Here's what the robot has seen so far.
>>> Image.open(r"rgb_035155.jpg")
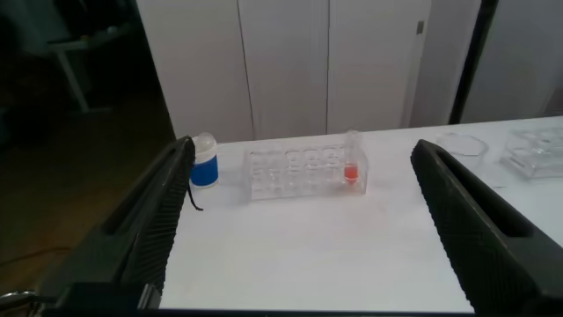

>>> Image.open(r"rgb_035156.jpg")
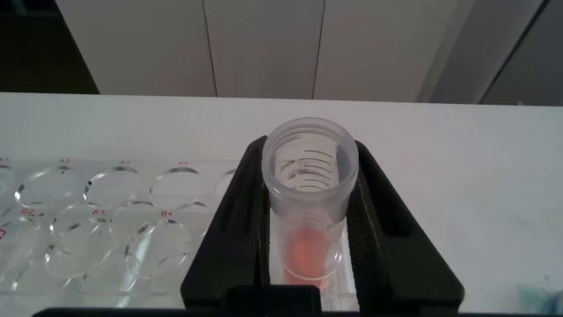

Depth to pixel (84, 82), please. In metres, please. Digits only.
1.83

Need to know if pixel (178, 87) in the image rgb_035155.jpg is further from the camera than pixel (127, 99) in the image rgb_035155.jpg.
no

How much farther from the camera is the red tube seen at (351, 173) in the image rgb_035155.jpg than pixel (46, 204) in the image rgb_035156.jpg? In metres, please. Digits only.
0.39

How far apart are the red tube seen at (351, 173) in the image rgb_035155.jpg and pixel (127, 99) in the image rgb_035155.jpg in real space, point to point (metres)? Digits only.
3.56

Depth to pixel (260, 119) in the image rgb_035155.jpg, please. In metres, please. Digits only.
1.50

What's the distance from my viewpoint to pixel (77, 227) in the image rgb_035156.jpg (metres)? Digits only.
0.14

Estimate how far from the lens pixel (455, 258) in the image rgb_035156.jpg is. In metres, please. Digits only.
0.20

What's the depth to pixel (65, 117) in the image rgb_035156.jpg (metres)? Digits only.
0.31

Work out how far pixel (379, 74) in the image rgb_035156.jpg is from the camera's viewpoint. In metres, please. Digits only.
0.93

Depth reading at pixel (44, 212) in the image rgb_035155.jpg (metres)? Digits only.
1.81

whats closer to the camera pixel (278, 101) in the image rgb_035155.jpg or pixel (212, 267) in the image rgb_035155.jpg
pixel (212, 267) in the image rgb_035155.jpg

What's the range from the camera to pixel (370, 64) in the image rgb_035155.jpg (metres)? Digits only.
1.23

